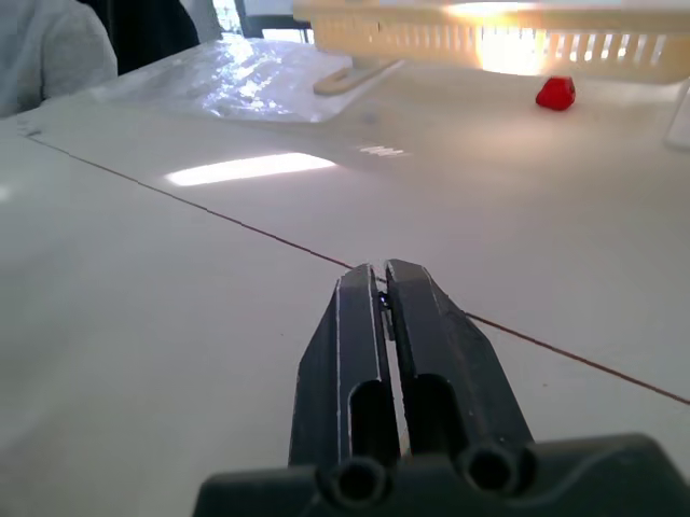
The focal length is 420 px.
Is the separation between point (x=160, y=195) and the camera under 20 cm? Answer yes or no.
No

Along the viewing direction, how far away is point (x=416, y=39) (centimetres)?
32.2 cm

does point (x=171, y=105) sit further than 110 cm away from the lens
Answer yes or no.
No

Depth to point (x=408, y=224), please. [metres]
0.251 m

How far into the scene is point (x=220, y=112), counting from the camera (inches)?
16.6 in

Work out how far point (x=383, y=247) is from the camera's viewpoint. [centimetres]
23.7 cm

